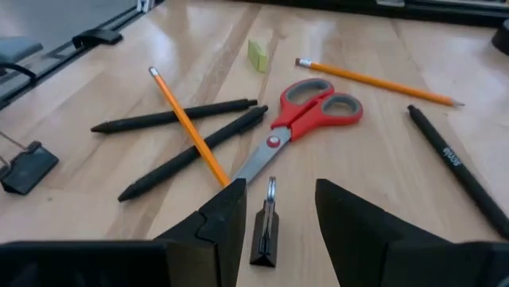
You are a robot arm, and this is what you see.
With depth measured from the camera, does `depth(the black pen at column 490, row 210) < depth(the pencil at column 394, row 87)` hold? -> yes
If objects were handed over in order from the top of the image to the bottom, which of the scissors at column 303, row 116 or the black pen at column 490, row 210 would be handed over last? -> the black pen
Which direction, as seen by the camera, would carry the black pen at column 490, row 210 away from the scissors at column 303, row 116 rather than toward it: right or left? -> right
If a zoomed-in crop is centered on the scissors at column 303, row 116 and I want it on the pencil at column 394, row 87 instead, which way do I slide the crop, right or left? -> right
From the camera's view, to sweep the pencil at column 394, row 87 away from the gripper, do you sweep to the left? -> no
